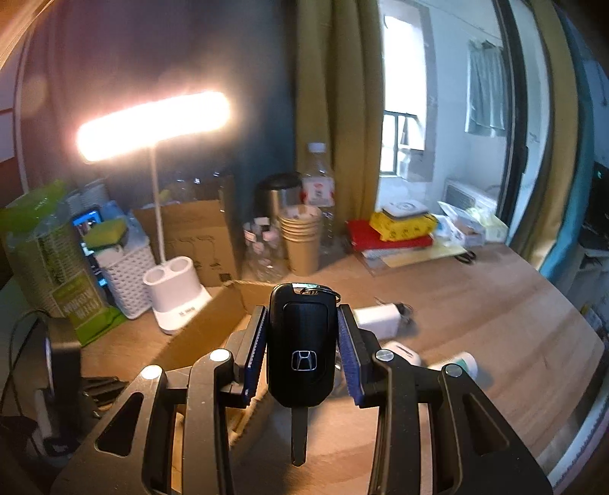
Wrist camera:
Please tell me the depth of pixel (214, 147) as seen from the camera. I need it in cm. It's about 38.4 cm away.
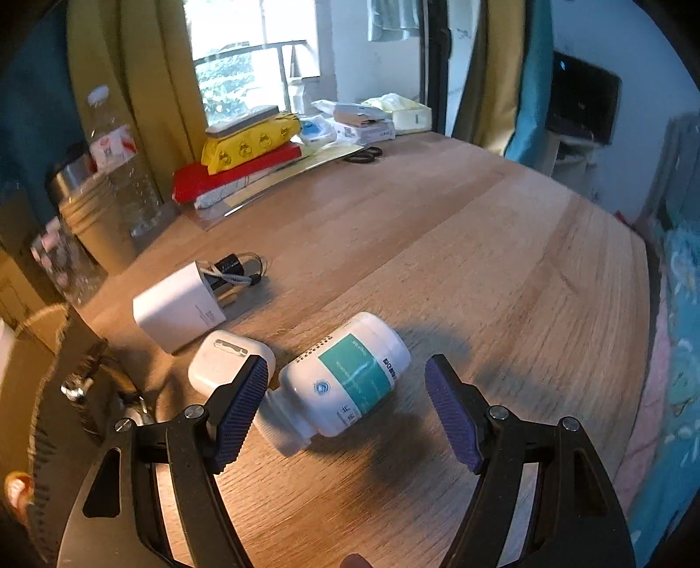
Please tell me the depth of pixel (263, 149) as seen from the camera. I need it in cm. It's about 31.0 cm away.
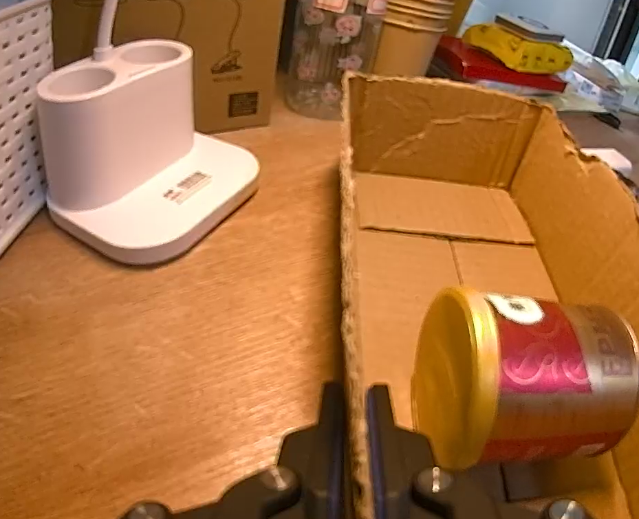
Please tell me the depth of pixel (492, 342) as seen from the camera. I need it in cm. It's about 9.8 cm away.
